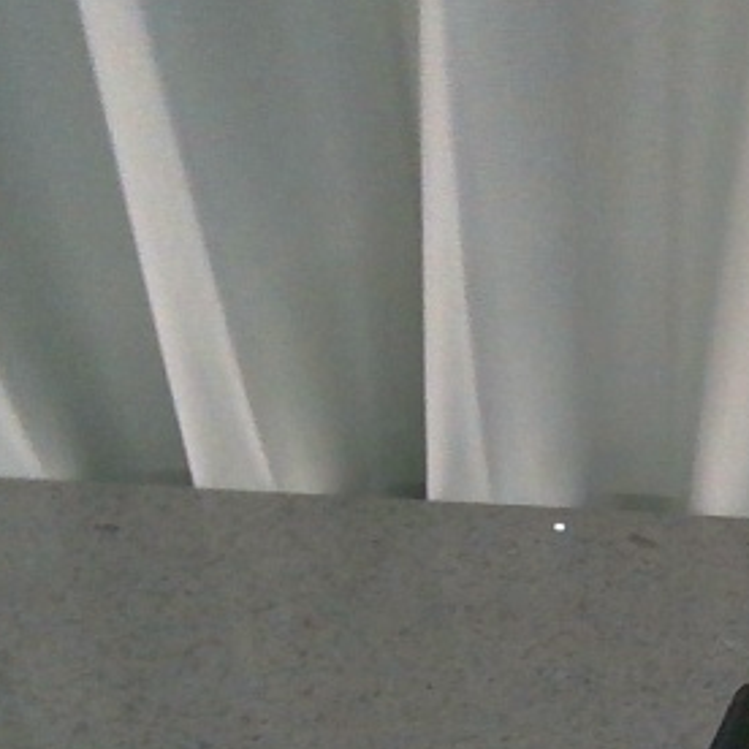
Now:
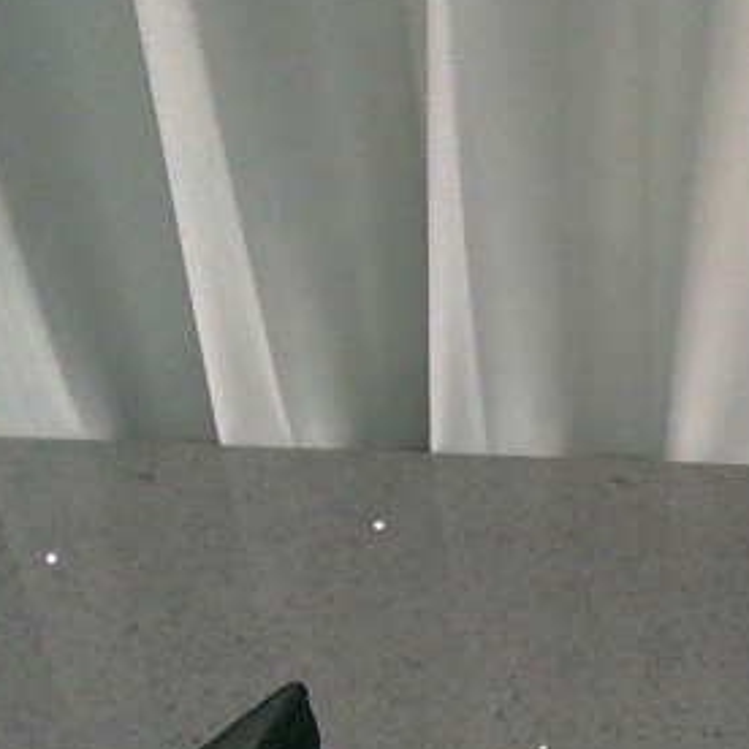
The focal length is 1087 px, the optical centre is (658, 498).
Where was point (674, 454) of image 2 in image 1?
[700, 507]
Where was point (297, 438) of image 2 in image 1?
[279, 482]
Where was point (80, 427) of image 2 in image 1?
[39, 469]
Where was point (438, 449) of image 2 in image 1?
[435, 497]
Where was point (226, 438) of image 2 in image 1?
[201, 481]
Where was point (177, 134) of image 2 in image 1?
[131, 152]
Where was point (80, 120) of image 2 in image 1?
[24, 129]
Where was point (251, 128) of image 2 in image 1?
[215, 146]
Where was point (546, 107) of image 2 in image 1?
[558, 123]
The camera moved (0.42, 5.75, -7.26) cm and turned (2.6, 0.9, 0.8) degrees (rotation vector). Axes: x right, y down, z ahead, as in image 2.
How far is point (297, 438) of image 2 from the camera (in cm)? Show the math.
In image 1: (279, 482)
Lens distortion: small
With the camera's turn undone = (279, 482) rotated by (-2.6, -0.9, -0.8) degrees = (260, 537)
Parallax in y = 537 − 438 = 99 px
Pixels from centre = 537 − 498 = 39 px
Depth = (focal length × move down − pixels from centre × move ahead) / parallax = (1087 × 5.75 − 39 × (-7.26)) / 99 = (6250.25 − (-283.14)) / 99 = 6533.39 / 99 = 66.0 cm
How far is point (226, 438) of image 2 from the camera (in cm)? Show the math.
In image 1: (201, 481)
Lens distortion: small
With the camera's turn undone = (201, 481) rotated by (-2.6, -0.9, -0.8) degrees = (181, 537)
Parallax in y = 537 − 438 = 99 px
Pixels from centre = 537 − 498 = 39 px
Depth = (focal length × move down − pixels from centre × move ahead) / parallax = (1087 × 5.75 − 39 × (-7.26)) / 99 = (6250.25 − (-283.14)) / 99 = 6533.39 / 99 = 66.0 cm
